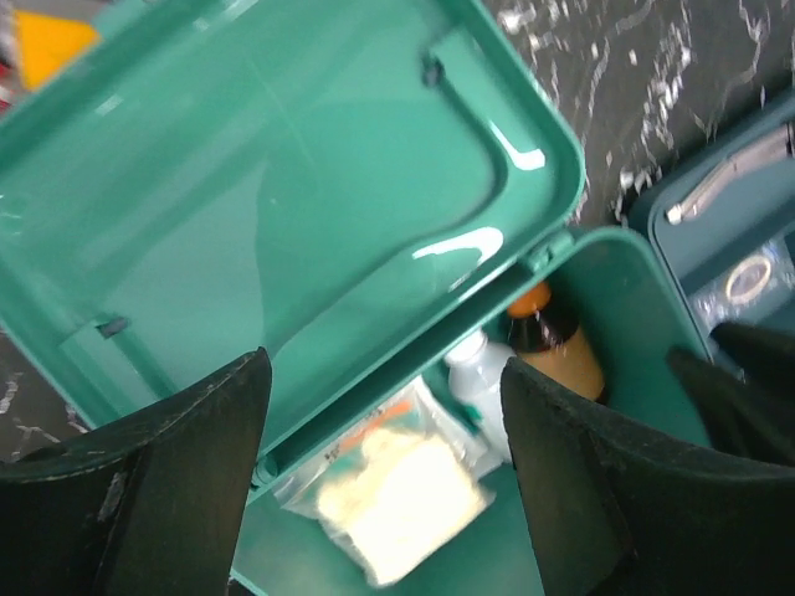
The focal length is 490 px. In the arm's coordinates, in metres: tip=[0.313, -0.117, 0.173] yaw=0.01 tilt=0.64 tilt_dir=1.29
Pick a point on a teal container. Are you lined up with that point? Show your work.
Teal container: pixel (332, 185)
Going straight down, the gripper lands at: (360, 320)
Gap right in the picture ≈ -0.008 m
Gap up in the picture ≈ 0.050 m
Picture right, in the arm's axes = (cos(yaw), sin(yaw)) = (cos(0.01), sin(0.01)) = (1.000, 0.010)
Picture up, in the arm's axes = (-sin(yaw), cos(yaw)) = (-0.010, 1.000)
Move = gap right × picture right + gap up × picture up = -0.008 × (1.000, 0.010) + 0.050 × (-0.010, 1.000) = (-0.009, 0.050) m
New position = tip + move = (0.313, -0.117) + (-0.009, 0.050) = (0.304, -0.067) m
Distance to move = √((-0.009)² + 0.050²) = 0.051 m
Lined up (within 0.02 m)? 0.051 ≥ 0.02, so no
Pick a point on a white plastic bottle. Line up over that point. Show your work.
White plastic bottle: pixel (476, 360)
Going straight down, the gripper lands at: (360, 320)
Gap right in the picture ≈ 0.078 m
Gap up in the picture ≈ -0.052 m
Picture right, in the arm's axes = (cos(yaw), sin(yaw)) = (cos(0.01), sin(0.01)) = (1.000, 0.010)
Picture up, in the arm's axes = (-sin(yaw), cos(yaw)) = (-0.010, 1.000)
Move = gap right × picture right + gap up × picture up = 0.078 × (1.000, 0.010) + (-0.052) × (-0.010, 1.000) = (0.079, -0.051) m
New position = tip + move = (0.313, -0.117) + (0.079, -0.051) = (0.392, -0.168) m
Distance to move = √(0.079² + (-0.051)²) = 0.094 m
Lined up before moving (within 0.02 m)? 0.094 ≥ 0.02, so no
